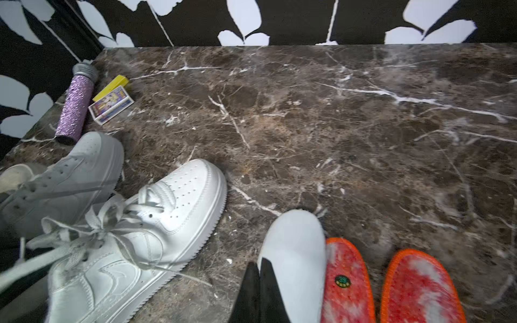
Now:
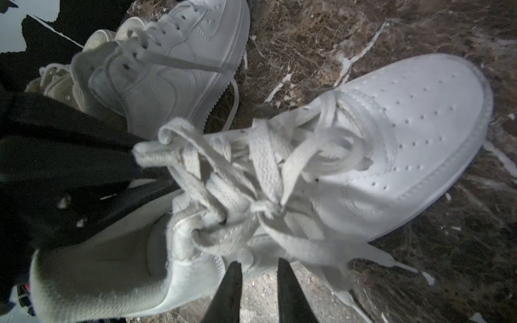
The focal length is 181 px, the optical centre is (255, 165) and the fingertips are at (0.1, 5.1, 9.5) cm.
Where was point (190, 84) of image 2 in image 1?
[74, 202]
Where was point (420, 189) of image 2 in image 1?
[196, 212]
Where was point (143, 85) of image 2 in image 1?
[31, 215]
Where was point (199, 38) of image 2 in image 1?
[80, 173]
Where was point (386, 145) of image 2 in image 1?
[169, 199]
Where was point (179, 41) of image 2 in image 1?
[62, 179]
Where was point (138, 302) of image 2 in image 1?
out of view
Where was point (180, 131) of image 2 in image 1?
[55, 221]
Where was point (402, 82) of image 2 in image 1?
[178, 173]
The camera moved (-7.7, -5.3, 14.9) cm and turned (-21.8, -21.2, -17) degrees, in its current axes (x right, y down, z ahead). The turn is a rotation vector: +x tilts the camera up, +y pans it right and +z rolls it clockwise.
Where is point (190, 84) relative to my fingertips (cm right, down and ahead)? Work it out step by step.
Match in image 1: (74, 202)
Lens distortion: small
With the camera's turn undone = (74, 202) rotated by (21.8, 21.2, 17) degrees = (177, 96)
Disparity in x = 177 - 190 = -13 px
Pixels from centre = 177 - 255 = -78 px
Depth = (focal length * move right - pixels from centre * move ahead) / disparity = (181 * (-7.7) - (-78) * 14.9) / (-13) = (-1393.7 - (-1162.2)) / (-13) = -231.5 / (-13) = 17.8 cm
Right of the camera: about -6.4 cm
Down from the camera: about -7.5 cm
Offset = (right, down, depth) - fingertips = (-6.4, -7.5, 17.8) - (0.1, 5.1, 9.5) = (-6.5, -12.6, 8.3) cm
Would the fingertips close on that exact spot? no
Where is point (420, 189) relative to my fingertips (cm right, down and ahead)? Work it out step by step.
Match in image 1: (196, 212)
Lens distortion: small
With the camera's turn undone = (196, 212) rotated by (21.8, 21.2, 17) degrees = (265, 133)
Disparity in x = 265 - 420 = -155 px
Pixels from centre = 265 - 255 = 10 px
Depth = (focal length * move right - pixels from centre * move ahead) / disparity = (181 * (-7.7) - 10 * 14.9) / (-155) = (-1393.7 - 149) / (-155) = -1542.7 / (-155) = 10.0 cm
Right of the camera = (x - centre x) * depth / focal length = (420 - 255) * 10.0 / 181 = 9.1 cm
Down from the camera = (y - centre y) * depth / focal length = (189 - 165) * 10.0 / 181 = 1.3 cm
Offset = (right, down, depth) - fingertips = (9.1, 1.3, 10.0) - (0.1, 5.1, 9.5) = (9.0, -3.8, 0.5) cm
Would the fingertips close on that exact spot? no
